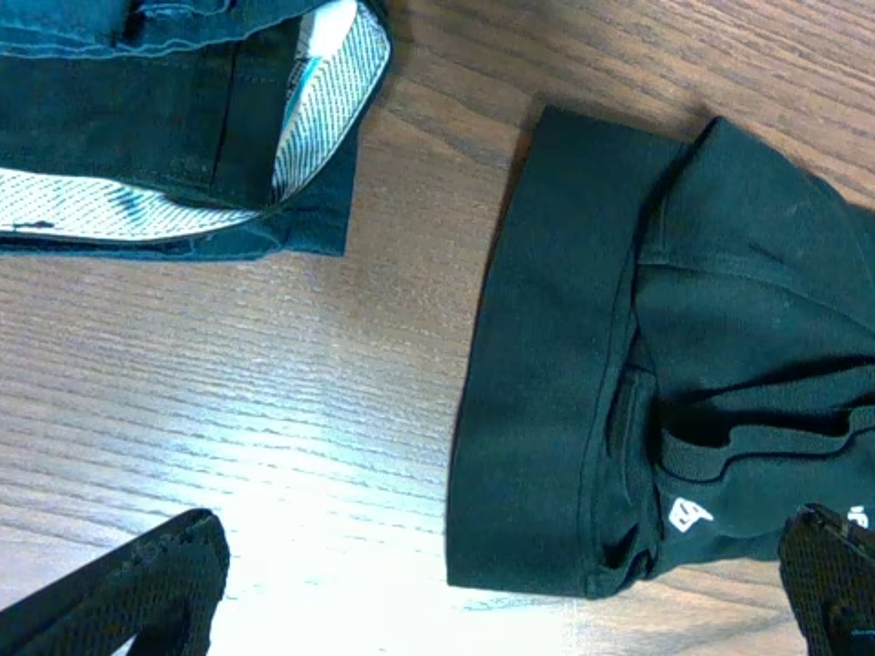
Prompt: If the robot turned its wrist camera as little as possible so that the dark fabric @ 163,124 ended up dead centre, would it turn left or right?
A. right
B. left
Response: B

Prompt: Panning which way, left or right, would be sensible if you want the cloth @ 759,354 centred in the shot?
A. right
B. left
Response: A

